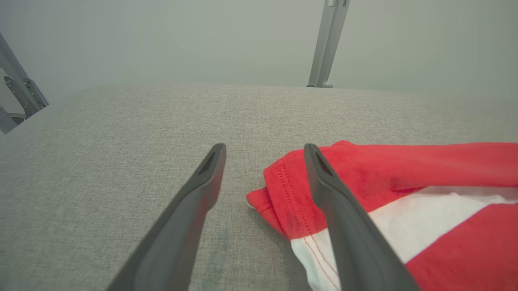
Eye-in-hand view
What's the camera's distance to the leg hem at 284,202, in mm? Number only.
142
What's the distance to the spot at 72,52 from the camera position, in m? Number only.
0.592
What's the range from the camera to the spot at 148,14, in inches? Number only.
21.0
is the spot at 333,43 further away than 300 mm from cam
yes
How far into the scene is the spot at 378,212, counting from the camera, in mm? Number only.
135
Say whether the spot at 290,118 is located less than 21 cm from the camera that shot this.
no
